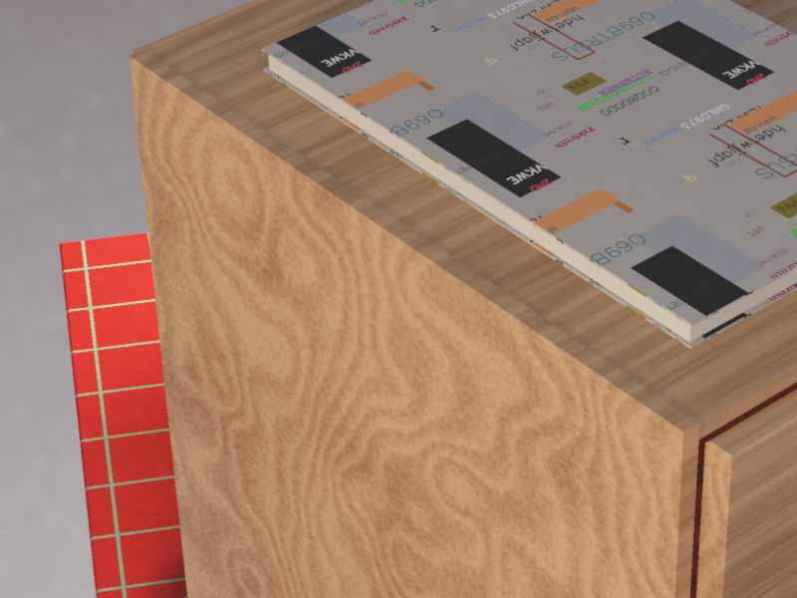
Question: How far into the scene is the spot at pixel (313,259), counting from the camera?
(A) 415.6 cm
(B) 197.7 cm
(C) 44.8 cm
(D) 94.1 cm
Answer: D

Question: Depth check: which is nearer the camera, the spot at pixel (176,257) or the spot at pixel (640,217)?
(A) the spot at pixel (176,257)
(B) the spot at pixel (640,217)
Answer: B

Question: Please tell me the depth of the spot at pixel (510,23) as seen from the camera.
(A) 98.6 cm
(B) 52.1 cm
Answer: A

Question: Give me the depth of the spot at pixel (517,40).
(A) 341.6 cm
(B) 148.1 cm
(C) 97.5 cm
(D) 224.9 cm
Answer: C

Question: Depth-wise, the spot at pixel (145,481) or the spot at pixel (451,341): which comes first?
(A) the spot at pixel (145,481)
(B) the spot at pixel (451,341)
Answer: B

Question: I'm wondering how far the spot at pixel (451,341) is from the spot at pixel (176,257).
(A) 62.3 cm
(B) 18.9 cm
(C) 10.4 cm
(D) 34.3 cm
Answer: B

